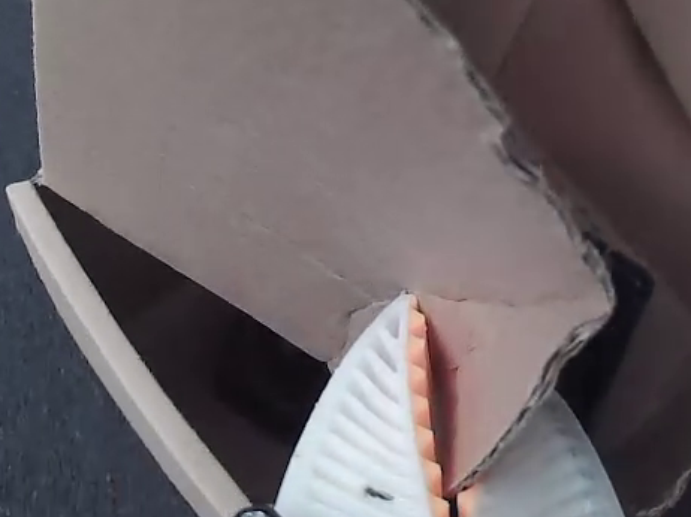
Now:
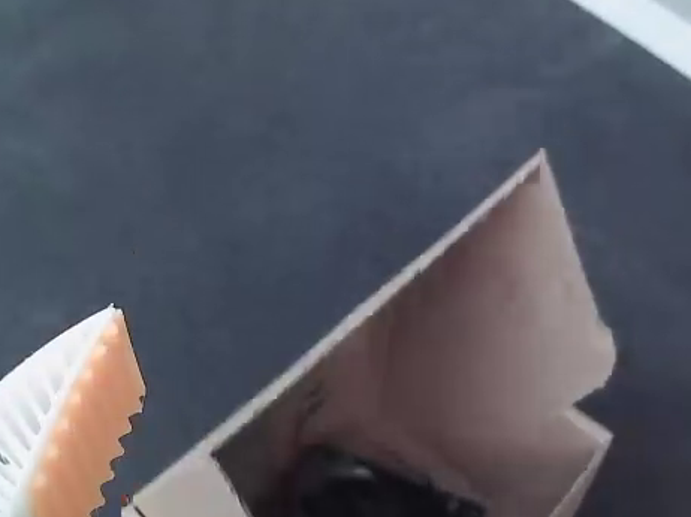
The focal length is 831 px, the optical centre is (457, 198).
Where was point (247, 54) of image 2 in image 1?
out of view
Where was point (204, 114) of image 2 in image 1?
out of view
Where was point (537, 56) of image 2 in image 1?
out of view
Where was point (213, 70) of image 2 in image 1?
out of view
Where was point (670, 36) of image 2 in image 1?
out of view
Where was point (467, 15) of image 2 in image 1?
out of view
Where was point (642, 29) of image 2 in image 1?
out of view
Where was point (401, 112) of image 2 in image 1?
out of view
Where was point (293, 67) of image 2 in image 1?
out of view
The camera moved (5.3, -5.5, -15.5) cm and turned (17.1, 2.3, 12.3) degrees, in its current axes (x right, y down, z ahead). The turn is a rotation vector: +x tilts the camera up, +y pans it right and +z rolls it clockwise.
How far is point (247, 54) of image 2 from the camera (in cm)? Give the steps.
Same point in image 1: out of view, so can't triangulate
Depth by eye ≈ 70.4 cm
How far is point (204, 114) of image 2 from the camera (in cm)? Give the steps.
Same point in image 1: out of view, so can't triangulate
Depth by eye ≈ 63.0 cm
